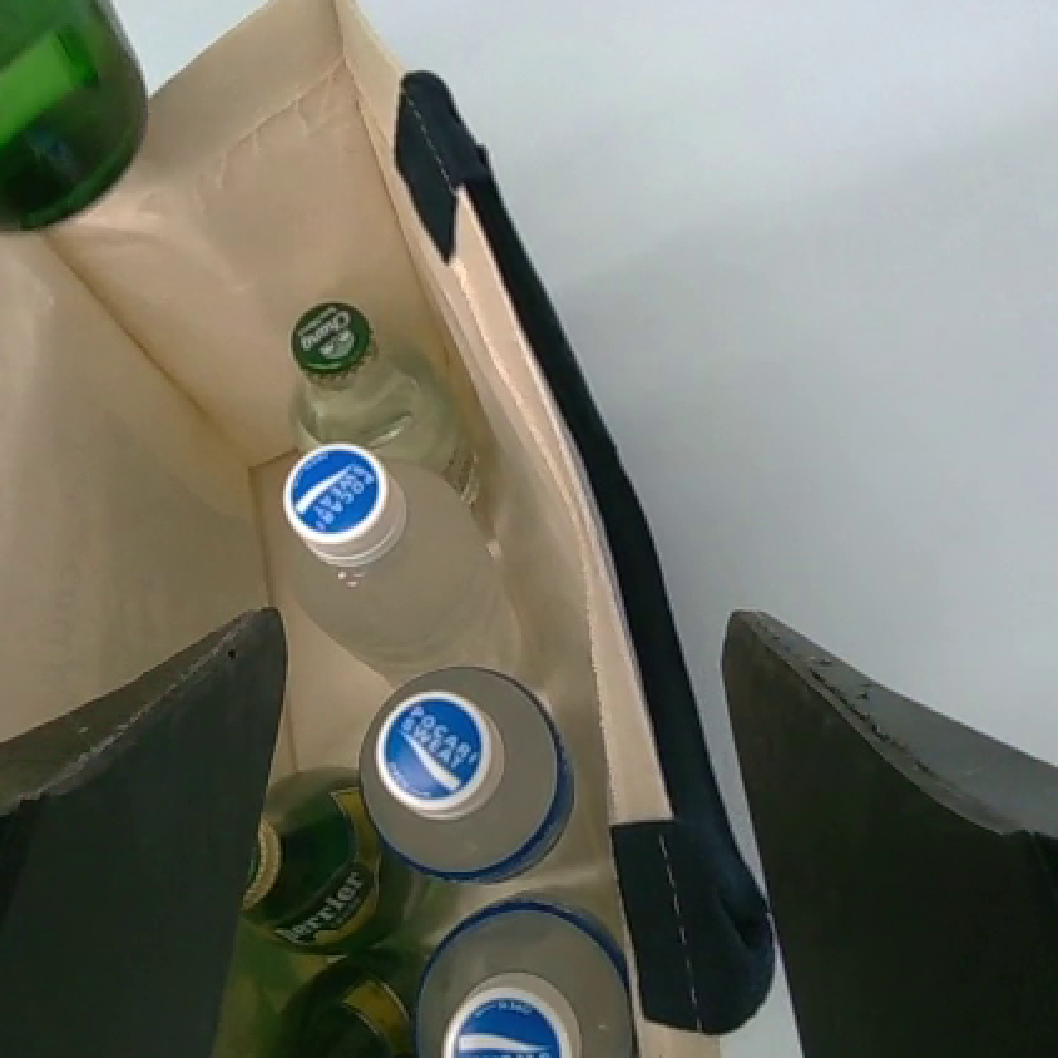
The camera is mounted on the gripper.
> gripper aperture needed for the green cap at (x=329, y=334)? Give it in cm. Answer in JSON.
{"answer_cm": 2.7}
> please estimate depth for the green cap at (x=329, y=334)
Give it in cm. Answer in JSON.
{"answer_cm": 33.0}
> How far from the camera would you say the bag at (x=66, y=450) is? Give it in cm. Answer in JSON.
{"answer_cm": 30.9}
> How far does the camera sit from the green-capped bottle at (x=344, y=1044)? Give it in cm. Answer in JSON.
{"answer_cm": 29.9}
